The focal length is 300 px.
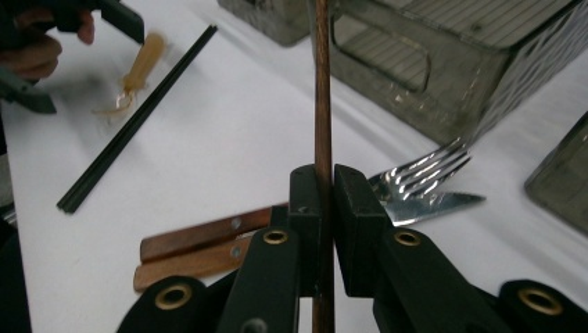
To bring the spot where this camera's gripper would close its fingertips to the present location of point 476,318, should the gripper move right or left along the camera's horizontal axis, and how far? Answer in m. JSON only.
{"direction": "right", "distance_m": 0.020}

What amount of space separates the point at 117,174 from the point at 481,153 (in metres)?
0.26

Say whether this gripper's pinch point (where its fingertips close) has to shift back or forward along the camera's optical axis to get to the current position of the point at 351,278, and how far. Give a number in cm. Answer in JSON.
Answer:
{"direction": "back", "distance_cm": 3.7}

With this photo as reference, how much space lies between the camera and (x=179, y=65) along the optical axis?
0.990ft

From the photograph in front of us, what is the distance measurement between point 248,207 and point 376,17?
0.14 metres

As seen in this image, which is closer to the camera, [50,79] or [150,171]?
[150,171]

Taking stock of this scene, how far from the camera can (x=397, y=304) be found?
0.06m

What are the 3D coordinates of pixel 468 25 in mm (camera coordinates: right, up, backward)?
(156, 127, -266)

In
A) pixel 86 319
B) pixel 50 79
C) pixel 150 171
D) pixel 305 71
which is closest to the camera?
pixel 86 319

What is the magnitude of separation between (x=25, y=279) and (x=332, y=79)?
259 millimetres

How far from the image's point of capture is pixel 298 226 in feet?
0.24

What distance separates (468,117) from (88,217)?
10.10 inches

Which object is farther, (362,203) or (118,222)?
(118,222)

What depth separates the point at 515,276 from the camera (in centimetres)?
14.8

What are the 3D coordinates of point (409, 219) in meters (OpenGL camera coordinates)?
(0.066, -0.029, -0.169)

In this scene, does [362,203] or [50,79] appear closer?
[362,203]

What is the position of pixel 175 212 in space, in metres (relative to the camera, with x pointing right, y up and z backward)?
(-0.079, -0.030, -0.202)

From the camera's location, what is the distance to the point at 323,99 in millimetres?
103

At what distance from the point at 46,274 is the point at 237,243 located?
131 mm

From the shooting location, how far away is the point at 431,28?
0.493 ft

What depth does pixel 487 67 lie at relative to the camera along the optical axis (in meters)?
0.14

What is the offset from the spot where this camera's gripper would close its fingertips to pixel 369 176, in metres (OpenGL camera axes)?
(0.040, 0.002, -0.081)

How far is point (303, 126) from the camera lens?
0.23 metres

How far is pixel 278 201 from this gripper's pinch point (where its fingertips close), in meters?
0.08

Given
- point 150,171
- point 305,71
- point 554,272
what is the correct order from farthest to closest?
point 305,71, point 150,171, point 554,272

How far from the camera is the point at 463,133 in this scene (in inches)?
7.04

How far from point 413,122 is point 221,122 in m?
0.15
